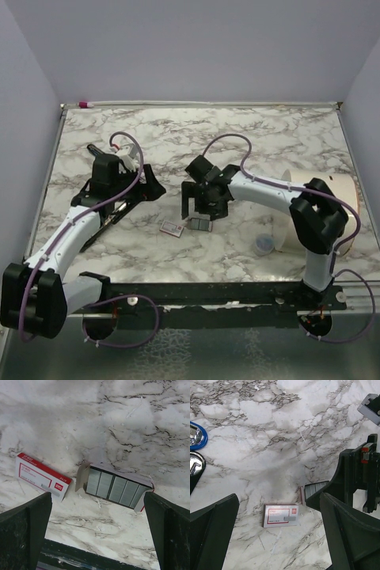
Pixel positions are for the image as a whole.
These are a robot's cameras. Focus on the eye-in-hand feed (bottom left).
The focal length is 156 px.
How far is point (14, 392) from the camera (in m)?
0.143
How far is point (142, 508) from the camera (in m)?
0.174
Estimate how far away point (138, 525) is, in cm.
20.8
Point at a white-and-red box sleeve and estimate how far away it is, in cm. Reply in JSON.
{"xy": [43, 476], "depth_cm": 18.4}
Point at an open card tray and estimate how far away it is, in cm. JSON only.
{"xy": [80, 476], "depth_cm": 17.9}
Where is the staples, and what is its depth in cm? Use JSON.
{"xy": [114, 487], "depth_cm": 16.8}
